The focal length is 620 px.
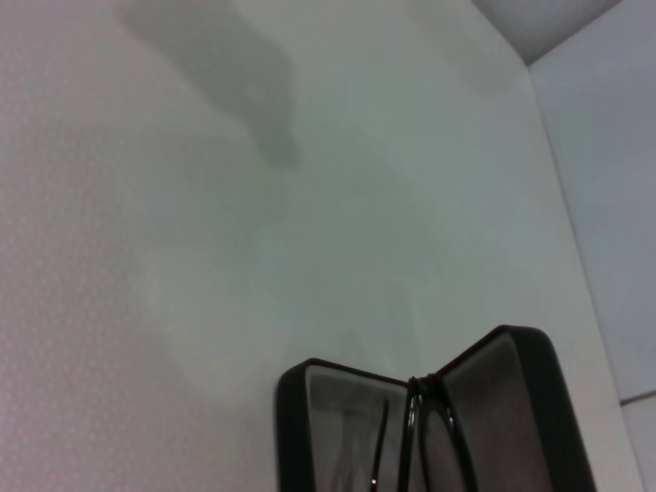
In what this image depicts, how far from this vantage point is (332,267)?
28.9 centimetres

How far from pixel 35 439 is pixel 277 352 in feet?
0.31

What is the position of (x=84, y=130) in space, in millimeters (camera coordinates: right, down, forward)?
(-87, -41, 218)

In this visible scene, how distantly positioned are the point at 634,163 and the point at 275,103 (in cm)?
35.5

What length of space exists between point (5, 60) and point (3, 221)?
5.9 cm

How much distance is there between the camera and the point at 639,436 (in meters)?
0.47

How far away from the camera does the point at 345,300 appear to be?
0.29m

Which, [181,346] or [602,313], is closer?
[181,346]

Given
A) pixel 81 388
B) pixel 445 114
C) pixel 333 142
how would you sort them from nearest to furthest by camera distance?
1. pixel 81 388
2. pixel 333 142
3. pixel 445 114

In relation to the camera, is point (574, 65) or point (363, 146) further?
point (574, 65)

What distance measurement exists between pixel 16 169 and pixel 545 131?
1.670 feet

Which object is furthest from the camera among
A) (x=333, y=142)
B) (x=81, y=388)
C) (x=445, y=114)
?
(x=445, y=114)

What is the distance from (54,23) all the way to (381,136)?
19.5 centimetres

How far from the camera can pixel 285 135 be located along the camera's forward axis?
301 millimetres

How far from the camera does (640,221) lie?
511mm

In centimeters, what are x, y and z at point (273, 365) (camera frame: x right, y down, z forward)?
(-2.4, 4.5, 23.8)

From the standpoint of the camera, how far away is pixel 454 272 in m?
0.37

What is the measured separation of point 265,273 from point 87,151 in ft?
0.27

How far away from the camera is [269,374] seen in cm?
23.5

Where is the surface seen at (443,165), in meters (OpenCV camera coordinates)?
(0.073, -0.055, 0.417)

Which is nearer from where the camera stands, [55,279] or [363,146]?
[55,279]

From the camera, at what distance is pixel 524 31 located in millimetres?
627

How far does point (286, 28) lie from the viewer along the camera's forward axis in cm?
33.7
